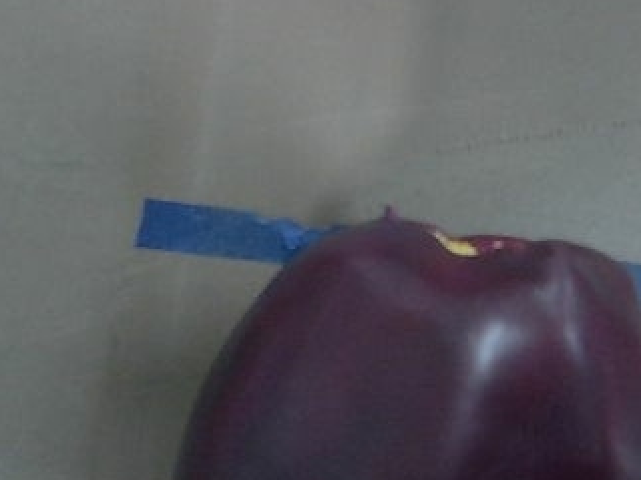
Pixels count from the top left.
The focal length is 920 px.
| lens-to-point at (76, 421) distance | 7.1 inches |
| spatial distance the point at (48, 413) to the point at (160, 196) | 1.8 inches |
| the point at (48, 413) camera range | 7.0 inches |
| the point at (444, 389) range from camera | 5.6 inches |
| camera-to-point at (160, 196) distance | 6.9 inches |
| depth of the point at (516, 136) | 7.4 inches |
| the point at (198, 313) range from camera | 7.1 inches |
